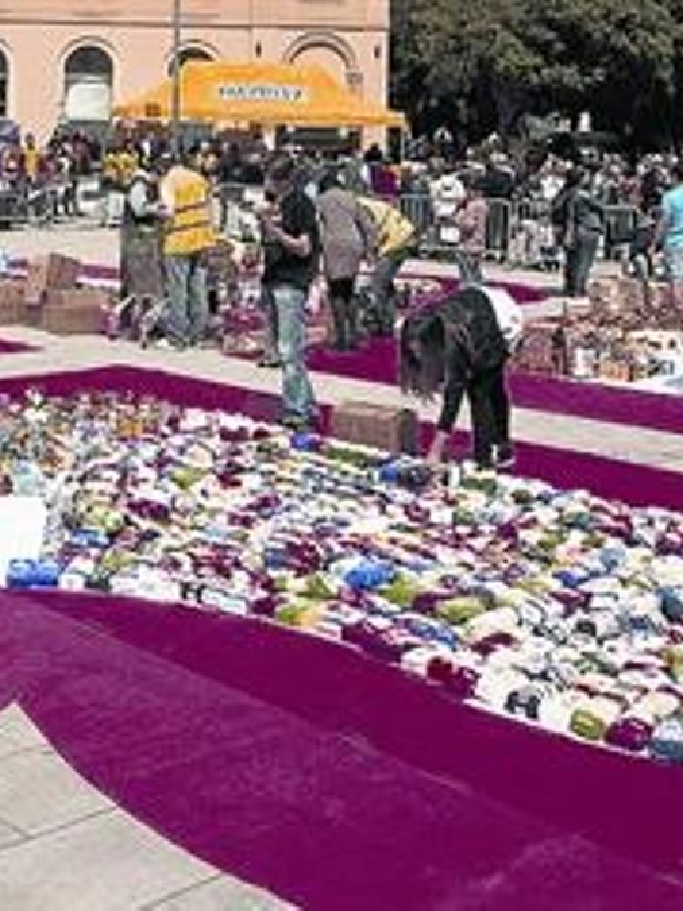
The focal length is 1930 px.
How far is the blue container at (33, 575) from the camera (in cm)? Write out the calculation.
Endpoints: (5, 573), (62, 573)
Actual span: about 27.4 cm
Apparent span = 62 - 5 = 57 px
Depth = focal length * actual span / apparent span = 1930 * 27.4 / 57 = 927.8 cm
